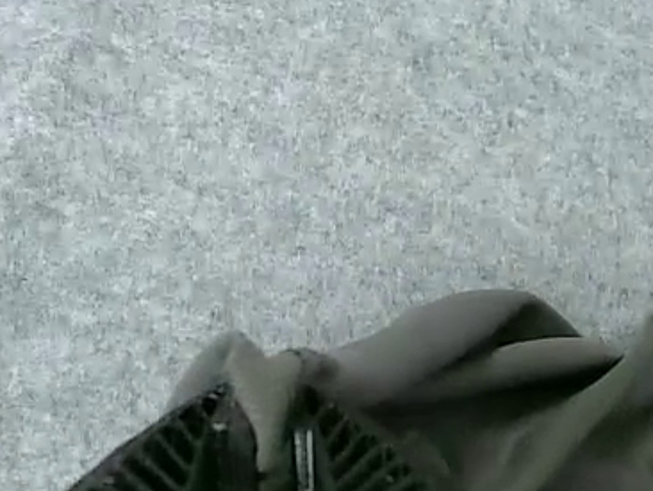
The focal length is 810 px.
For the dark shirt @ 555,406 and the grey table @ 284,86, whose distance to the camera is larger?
grey table
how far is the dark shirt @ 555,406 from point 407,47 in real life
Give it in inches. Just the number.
7
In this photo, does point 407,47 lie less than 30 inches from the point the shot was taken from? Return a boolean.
true
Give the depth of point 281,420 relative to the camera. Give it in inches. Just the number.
5
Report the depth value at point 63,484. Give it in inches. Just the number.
12
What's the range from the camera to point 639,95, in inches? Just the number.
15
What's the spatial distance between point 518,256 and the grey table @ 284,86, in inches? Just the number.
5
